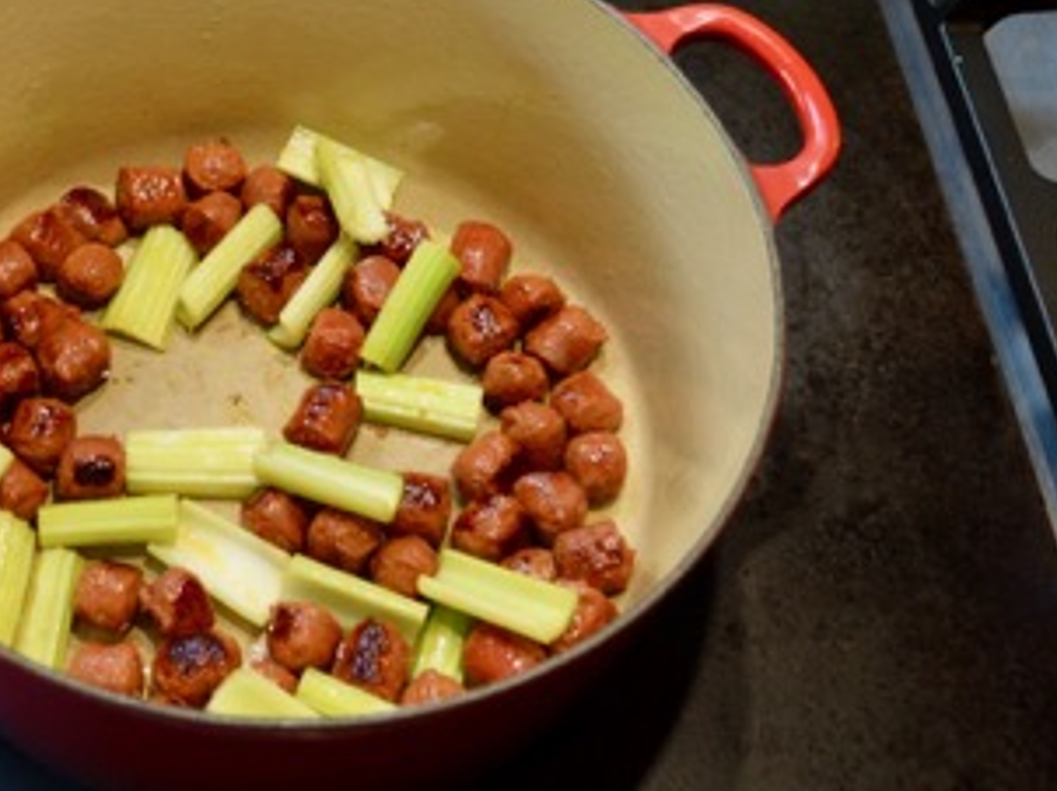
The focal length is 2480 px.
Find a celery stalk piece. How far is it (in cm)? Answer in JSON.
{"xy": [498, 596], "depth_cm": 76.1}
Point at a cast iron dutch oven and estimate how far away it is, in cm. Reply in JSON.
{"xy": [246, 78], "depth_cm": 86.8}
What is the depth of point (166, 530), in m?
0.782
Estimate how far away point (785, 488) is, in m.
0.802
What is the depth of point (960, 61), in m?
0.876
